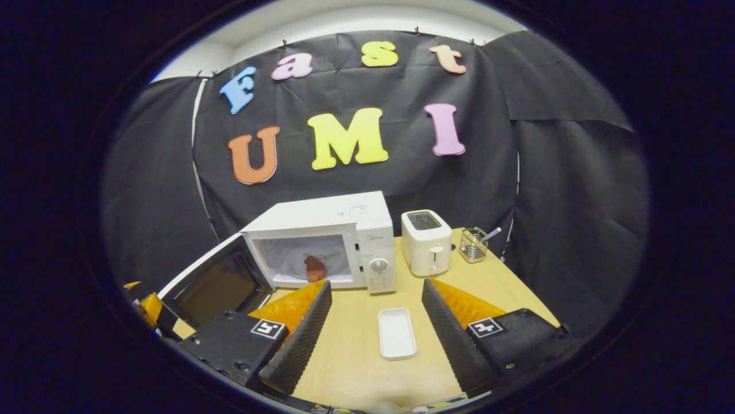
**What's the range from the camera to the surface at (458, 339) in centimetres? Answer in JSON.**
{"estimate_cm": 6.0}

**closest to cam between the surface at (387, 311) and the surface at (243, 141)? Answer in JSON.**
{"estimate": "surface at (387, 311)"}

**Tell me how far it is between the surface at (458, 339) and the surface at (387, 311). (in centimetres) Answer in JSON.**
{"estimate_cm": 37.6}

**please estimate depth for the surface at (327, 152)
(in centimetres) Answer in JSON.**
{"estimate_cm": 80.2}

**Distance from the surface at (246, 298) to the surface at (262, 184) in centimetres? Answer in JSON.**
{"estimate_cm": 66.0}

**Work out which of the surface at (262, 184) and the surface at (235, 284) is closer to the camera. Answer in JSON.**
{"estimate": "surface at (235, 284)"}

**i need the depth for the surface at (246, 298)
(in centimetres) Answer in JSON.**
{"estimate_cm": 37.5}

